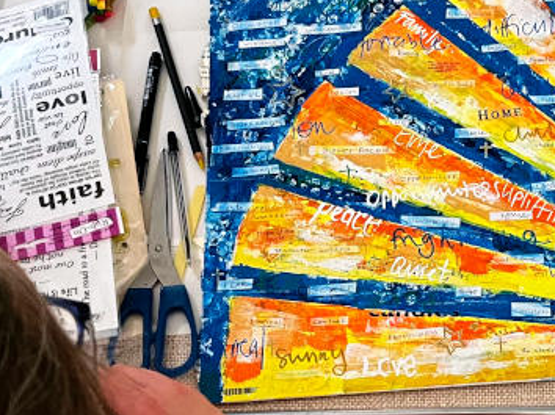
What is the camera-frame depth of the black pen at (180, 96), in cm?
84.9
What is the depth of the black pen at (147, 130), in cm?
84.6
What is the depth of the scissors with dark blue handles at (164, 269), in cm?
79.3
